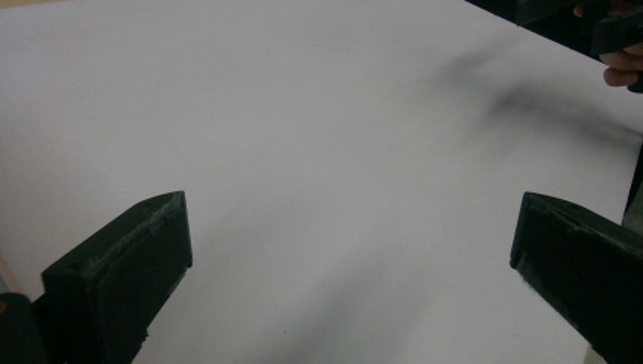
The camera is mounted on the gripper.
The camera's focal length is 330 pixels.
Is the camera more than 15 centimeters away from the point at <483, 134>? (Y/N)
Y
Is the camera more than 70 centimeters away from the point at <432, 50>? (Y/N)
N
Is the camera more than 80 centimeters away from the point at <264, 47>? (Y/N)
N
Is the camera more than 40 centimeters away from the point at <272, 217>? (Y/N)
N
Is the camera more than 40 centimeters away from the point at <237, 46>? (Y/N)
N
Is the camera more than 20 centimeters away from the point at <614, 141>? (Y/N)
Y
